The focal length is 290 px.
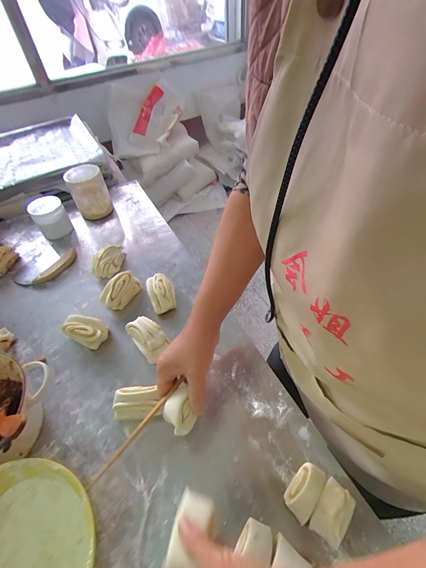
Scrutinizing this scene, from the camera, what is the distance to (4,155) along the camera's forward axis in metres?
1.032

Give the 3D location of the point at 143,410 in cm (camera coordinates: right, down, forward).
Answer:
(-11.1, 20.0, 46.0)

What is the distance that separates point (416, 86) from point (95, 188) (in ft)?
2.700

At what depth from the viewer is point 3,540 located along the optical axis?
14.65 inches

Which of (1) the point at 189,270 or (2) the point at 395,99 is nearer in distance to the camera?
(2) the point at 395,99

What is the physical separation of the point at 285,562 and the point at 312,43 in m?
0.500

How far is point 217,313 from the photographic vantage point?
41.3 cm

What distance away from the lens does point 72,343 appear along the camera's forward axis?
1.936ft

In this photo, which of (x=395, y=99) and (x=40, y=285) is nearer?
(x=395, y=99)

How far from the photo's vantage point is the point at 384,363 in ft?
0.560

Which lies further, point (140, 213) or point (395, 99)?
point (140, 213)

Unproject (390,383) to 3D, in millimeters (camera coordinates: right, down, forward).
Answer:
(110, 62, 180)

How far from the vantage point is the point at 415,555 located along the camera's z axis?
0.710ft

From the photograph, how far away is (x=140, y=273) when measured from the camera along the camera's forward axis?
700 millimetres

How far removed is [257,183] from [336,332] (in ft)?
0.440

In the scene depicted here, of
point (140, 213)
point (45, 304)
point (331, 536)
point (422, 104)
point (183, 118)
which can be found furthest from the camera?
point (183, 118)

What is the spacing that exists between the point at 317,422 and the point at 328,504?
0.211 metres

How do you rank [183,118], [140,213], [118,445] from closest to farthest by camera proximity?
[118,445] → [140,213] → [183,118]

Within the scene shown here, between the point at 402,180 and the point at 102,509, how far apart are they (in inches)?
20.57

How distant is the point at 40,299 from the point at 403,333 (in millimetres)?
705

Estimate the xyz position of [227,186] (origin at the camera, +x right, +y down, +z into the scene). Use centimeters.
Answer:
(11.2, -75.8, 225.5)

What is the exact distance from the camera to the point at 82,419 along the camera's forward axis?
0.490m

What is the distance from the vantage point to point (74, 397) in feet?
1.691
